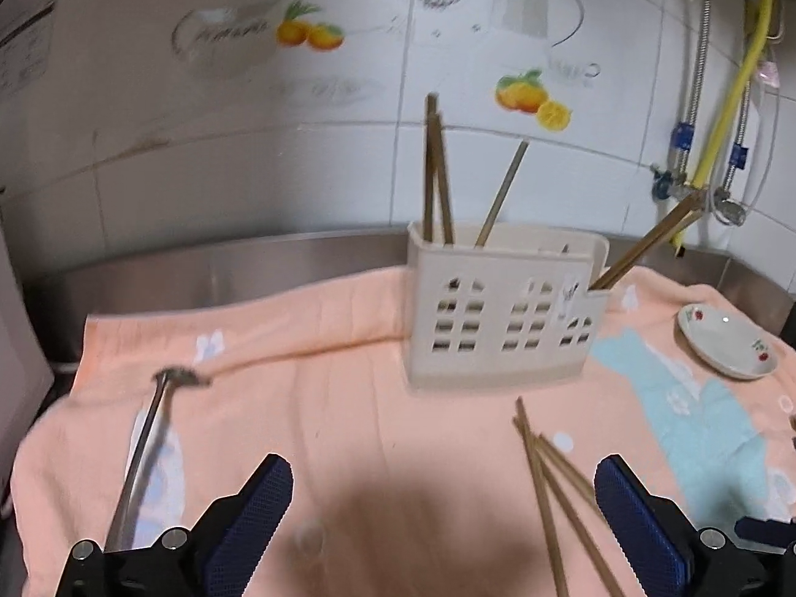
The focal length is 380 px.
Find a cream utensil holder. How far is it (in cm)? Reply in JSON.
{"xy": [504, 308], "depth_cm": 30.5}
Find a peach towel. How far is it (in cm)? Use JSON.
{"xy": [378, 458], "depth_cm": 27.9}
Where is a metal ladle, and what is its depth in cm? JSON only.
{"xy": [131, 481], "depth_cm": 19.9}
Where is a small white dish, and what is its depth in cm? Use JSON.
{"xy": [728, 341], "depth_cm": 48.1}
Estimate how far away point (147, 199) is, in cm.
27.4
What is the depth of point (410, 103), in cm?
31.4
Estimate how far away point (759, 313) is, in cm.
52.0
